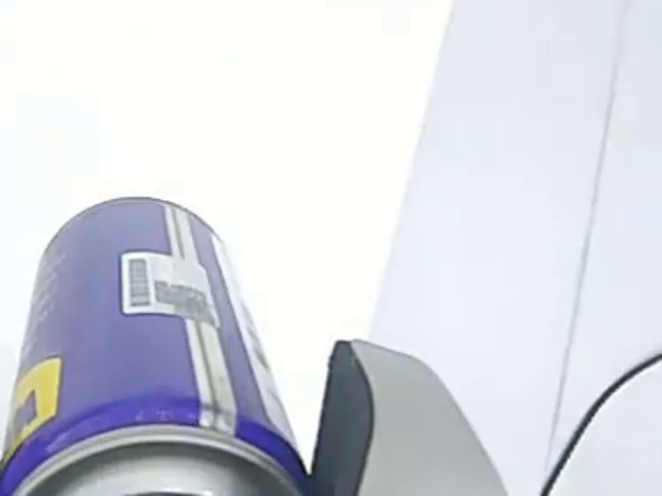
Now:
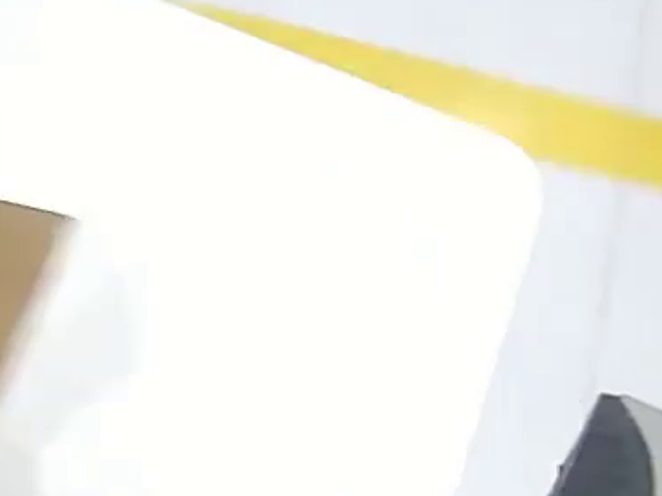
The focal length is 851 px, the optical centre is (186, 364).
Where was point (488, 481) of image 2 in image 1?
[490, 186]
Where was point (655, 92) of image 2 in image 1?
out of view
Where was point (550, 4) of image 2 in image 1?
out of view
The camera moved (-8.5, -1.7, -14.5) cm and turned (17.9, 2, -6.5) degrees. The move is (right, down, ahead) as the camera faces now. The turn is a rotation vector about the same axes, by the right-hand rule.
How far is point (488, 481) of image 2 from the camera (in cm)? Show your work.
Same point in image 1: (490, 186)
Lens distortion: small
With the camera's turn undone = (490, 186) rotated by (-17.9, -2, 6.5) degrees = (457, 488)
Shift in x = 457 - 488 = -31 px
Pixels from centre = 457 - 186 = 271 px
Depth = (focal length * move right - pixels from centre * move ahead) / shift = (851 * (-8.5) - 271 * (-14.5)) / (-31) = (-7233.5 - (-3929.5)) / (-31) = -3304 / (-31) = 106.6 cm
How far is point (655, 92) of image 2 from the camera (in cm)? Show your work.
Same point in image 1: out of view, so can't triangulate
Estimated depth: about 114.6 cm
